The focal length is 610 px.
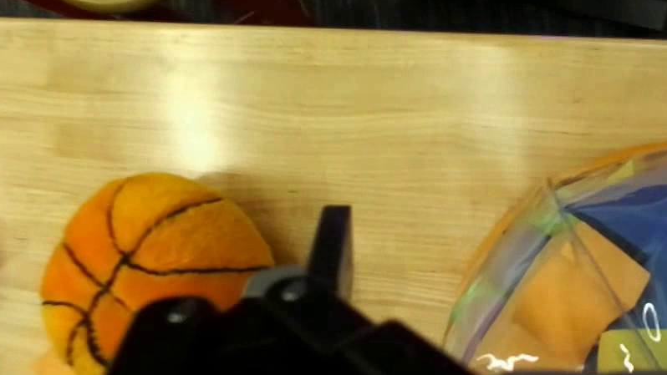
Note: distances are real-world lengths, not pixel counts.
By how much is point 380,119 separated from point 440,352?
326 mm

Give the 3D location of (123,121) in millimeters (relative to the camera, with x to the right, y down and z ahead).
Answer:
(-154, -49, 477)

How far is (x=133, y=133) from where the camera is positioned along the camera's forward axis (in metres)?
0.474

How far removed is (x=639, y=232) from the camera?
0.248 m

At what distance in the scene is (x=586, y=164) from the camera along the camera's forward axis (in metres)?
0.363

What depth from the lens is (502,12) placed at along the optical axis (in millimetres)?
1199

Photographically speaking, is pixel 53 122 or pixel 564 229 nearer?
pixel 564 229

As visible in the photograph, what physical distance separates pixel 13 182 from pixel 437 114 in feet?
1.112

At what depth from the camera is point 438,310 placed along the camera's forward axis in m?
0.402

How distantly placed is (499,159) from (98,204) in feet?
0.785

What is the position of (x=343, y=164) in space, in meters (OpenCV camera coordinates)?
(0.007, -0.015, 0.419)

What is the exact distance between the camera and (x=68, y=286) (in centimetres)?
36.3

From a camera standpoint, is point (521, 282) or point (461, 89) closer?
point (521, 282)

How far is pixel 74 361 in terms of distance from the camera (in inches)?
14.21

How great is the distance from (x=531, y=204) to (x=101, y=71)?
1.089 feet

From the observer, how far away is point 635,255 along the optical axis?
0.810 ft

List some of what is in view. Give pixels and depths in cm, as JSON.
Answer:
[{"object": "orange ball", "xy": [152, 225], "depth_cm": 35.5}]

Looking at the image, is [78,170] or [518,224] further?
[78,170]
